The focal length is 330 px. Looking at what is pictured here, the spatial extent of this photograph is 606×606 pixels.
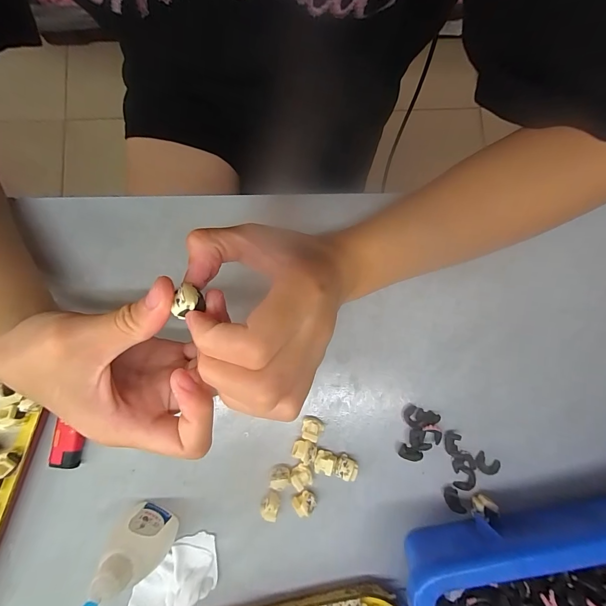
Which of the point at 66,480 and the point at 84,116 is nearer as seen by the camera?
the point at 66,480

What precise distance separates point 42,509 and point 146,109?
420mm

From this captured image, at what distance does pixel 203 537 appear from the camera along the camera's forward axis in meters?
0.230

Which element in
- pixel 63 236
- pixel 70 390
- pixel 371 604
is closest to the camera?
pixel 70 390

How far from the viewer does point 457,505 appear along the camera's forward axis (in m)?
0.230

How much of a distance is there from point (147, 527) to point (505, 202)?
314 millimetres

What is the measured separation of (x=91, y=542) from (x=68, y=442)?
0.071m

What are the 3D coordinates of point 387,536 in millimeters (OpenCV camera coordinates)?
(59, 162, 229)

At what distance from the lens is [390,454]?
0.783ft

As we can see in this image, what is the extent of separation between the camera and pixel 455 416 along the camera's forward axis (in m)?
0.240

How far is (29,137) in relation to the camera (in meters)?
0.983

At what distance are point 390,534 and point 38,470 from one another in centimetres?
25.3

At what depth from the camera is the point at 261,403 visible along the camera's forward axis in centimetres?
12.8

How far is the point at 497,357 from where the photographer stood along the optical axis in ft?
0.813

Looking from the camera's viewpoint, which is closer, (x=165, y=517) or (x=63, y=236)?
(x=165, y=517)

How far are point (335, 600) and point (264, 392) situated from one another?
0.185 meters

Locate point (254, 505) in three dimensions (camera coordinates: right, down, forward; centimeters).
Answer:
(-3.5, 14.4, 23.5)

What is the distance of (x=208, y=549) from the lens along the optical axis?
22.9 centimetres

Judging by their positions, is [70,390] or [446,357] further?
[446,357]

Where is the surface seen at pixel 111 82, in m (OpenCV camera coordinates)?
(-0.651, -0.750, 1.125)

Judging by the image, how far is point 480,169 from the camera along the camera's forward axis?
21.8 cm

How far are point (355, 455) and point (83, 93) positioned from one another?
1.385 m

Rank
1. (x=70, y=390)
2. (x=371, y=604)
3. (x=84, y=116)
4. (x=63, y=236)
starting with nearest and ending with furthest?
1. (x=70, y=390)
2. (x=371, y=604)
3. (x=63, y=236)
4. (x=84, y=116)
